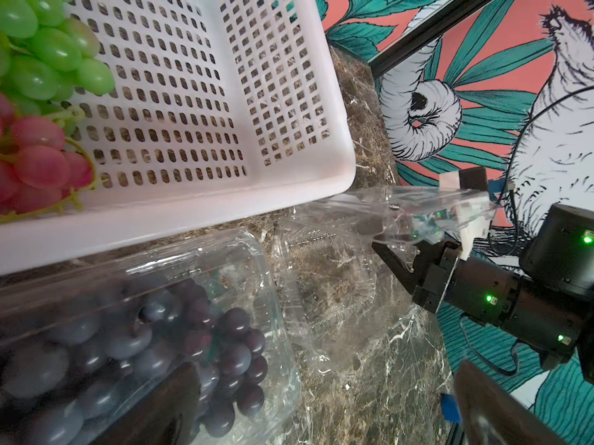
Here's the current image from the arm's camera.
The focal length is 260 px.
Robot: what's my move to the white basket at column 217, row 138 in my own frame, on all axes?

10.5 centimeters to the left; 4.3 centimeters up; 20.6 centimeters forward

